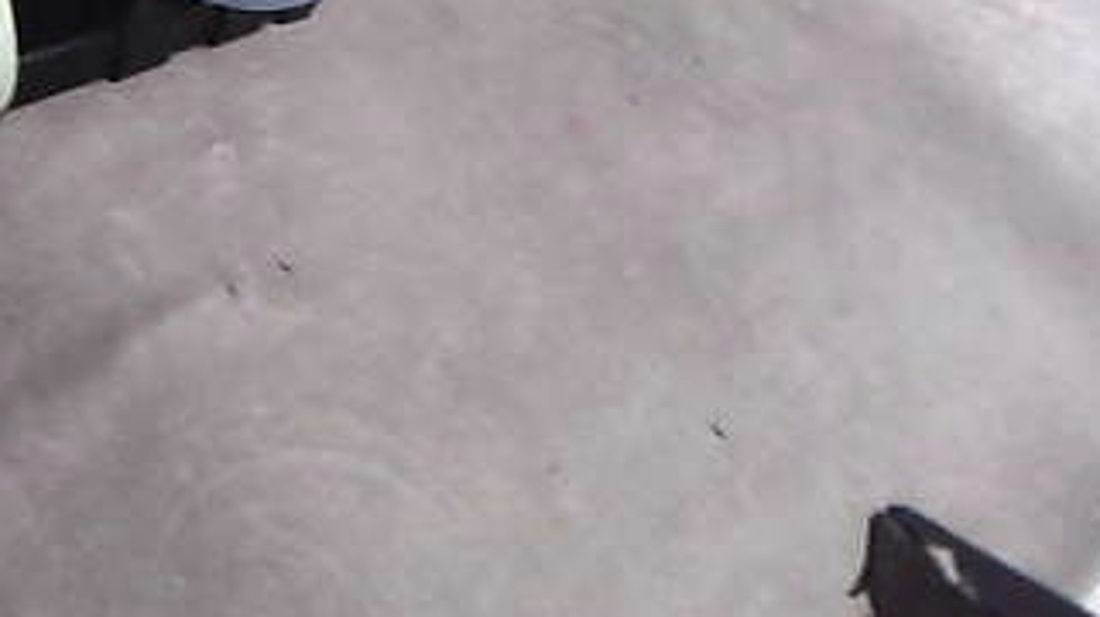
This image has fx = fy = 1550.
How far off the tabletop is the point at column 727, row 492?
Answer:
0 mm
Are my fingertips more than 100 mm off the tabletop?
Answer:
Yes
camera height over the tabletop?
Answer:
378 mm
